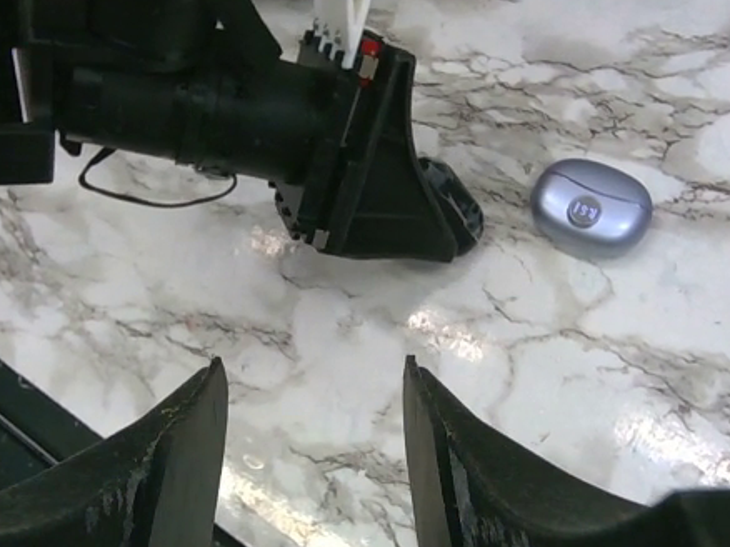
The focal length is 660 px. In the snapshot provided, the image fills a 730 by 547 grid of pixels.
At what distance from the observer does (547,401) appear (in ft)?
1.159

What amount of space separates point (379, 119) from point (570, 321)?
0.159 metres

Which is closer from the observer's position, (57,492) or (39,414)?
(57,492)

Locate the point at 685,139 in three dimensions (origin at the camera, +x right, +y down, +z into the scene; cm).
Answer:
(18.1, -7.6, 37.7)

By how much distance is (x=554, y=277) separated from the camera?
0.372 meters

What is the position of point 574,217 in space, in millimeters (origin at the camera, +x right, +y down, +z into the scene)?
(110, -29, 351)

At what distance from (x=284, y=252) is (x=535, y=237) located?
153 mm

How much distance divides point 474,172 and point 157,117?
202 mm

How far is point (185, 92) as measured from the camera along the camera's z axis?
0.264 meters

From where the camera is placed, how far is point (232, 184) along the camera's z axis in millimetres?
439

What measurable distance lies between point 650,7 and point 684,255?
15.8cm

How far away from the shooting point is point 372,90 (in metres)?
0.290

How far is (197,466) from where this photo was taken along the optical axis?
0.115 meters

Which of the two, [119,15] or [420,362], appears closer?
[119,15]

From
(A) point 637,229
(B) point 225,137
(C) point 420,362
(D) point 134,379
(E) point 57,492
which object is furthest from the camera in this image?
(D) point 134,379

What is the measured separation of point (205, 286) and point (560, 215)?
22.2 centimetres

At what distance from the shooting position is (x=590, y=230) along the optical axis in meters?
0.349

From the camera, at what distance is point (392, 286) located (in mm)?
392

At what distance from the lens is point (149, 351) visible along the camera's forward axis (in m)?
0.418

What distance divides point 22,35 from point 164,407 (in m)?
0.180

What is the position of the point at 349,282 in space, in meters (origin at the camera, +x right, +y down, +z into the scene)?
(-0.010, 0.006, 0.399)

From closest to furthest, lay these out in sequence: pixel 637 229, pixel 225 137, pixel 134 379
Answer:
pixel 225 137 → pixel 637 229 → pixel 134 379

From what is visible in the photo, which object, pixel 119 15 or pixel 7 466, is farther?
pixel 7 466
